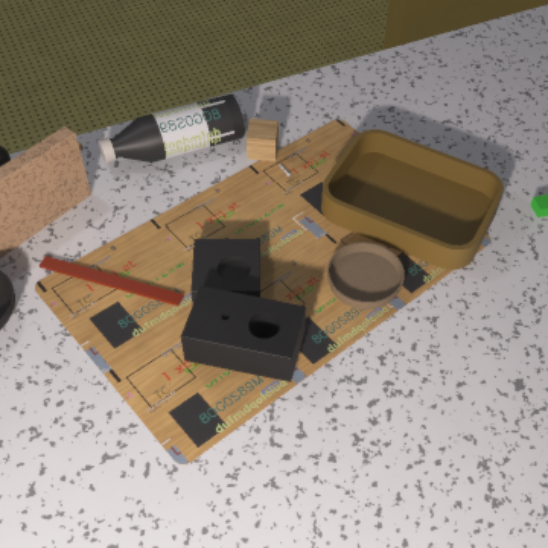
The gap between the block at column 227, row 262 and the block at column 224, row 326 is 0.8 centimeters.
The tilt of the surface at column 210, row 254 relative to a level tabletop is 1°.
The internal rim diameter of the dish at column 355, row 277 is 8.8 centimeters.
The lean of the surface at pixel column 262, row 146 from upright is 2°.
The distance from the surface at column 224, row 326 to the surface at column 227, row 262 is 11.6 centimeters.
